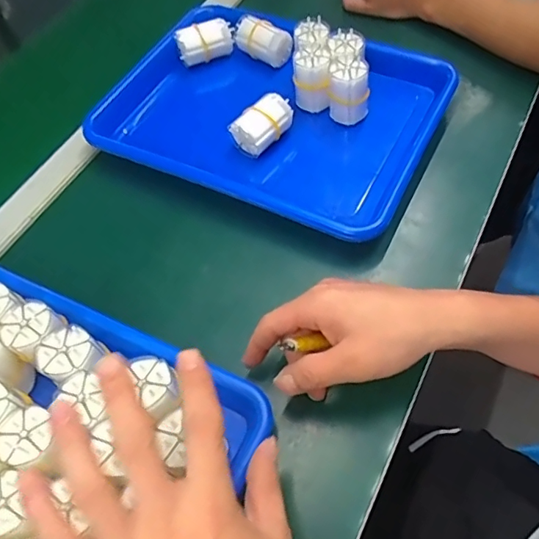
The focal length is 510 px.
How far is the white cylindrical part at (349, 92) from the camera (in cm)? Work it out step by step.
Edges: (348, 59), (348, 126)
Real size ≈ 6.8 cm
Size in the image = 126 - 59 = 67 px
Distance from the camera = focal length · real size / size in the image = 510 · 6.8 / 67 = 51.8 cm
